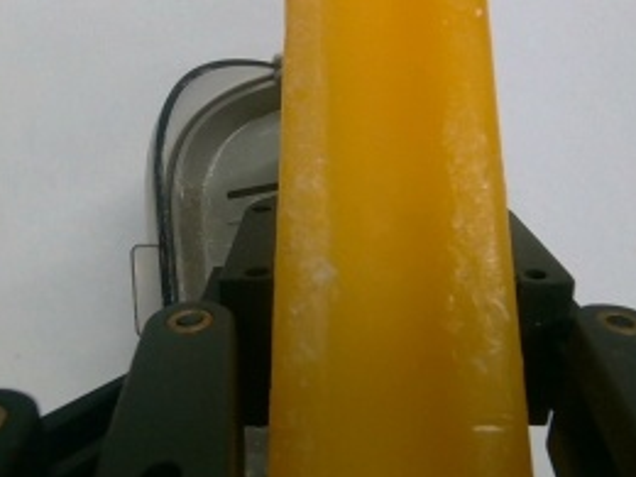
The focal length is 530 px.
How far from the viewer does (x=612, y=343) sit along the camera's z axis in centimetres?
7.1

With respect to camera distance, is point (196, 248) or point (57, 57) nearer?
point (196, 248)

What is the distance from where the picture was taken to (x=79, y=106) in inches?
7.33

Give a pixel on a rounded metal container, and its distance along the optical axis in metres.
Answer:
[196,167], 0.157 metres

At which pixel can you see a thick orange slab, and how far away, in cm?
(397, 204), 7.6 cm

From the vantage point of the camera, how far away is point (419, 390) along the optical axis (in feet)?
0.228

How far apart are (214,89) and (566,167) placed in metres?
0.140

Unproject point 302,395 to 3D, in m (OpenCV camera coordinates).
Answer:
(-0.002, 0.021, 0.070)

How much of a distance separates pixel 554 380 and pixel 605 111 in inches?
6.78

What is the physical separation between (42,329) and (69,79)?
0.281 feet

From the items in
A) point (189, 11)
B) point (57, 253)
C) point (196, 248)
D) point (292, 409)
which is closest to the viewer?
point (292, 409)

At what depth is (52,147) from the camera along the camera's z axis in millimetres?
182

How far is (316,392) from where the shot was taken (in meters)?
0.070

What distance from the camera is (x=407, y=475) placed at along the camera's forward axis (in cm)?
6.6

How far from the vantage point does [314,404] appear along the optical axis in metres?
0.070

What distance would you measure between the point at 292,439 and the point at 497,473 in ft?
0.088

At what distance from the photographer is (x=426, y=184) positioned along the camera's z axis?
0.077 meters

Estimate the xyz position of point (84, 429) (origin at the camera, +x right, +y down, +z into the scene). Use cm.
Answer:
(-3.2, 2.6, 7.2)

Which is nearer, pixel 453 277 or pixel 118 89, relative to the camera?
pixel 453 277
